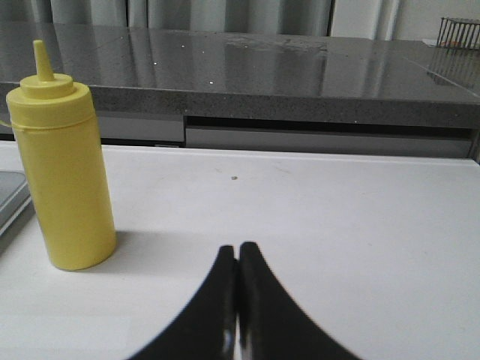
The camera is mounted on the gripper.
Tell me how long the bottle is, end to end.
0.199 meters
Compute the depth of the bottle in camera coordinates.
0.280 meters
